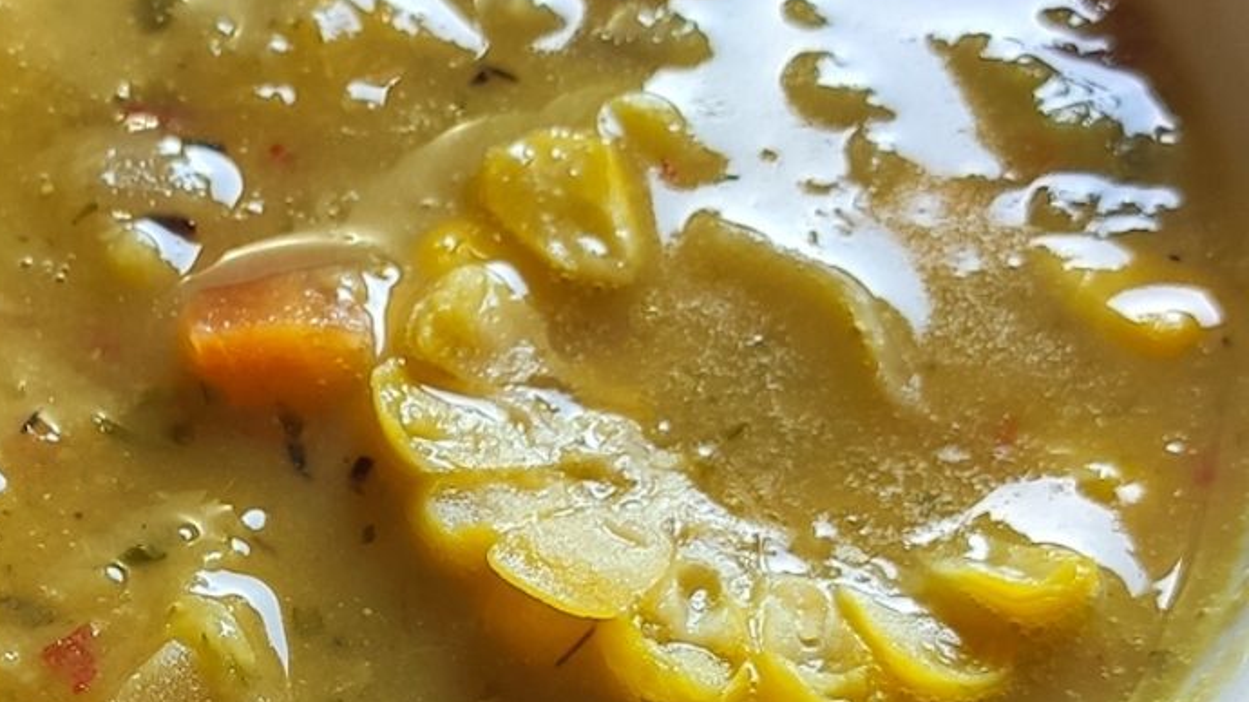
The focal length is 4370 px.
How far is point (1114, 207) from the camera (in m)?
0.350
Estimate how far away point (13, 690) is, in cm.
32.3
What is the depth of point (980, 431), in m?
0.336
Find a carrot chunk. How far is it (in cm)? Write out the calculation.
Position in the image: (279, 337)
Edges: (178, 348), (371, 332)
Apparent span = √((371 - 178)² + (348 - 332)²) = 194 px
Physical span ≈ 1.5 cm
Depth = focal length × physical span / apparent span = 4370 × 1.5 / 194 = 33.8 cm
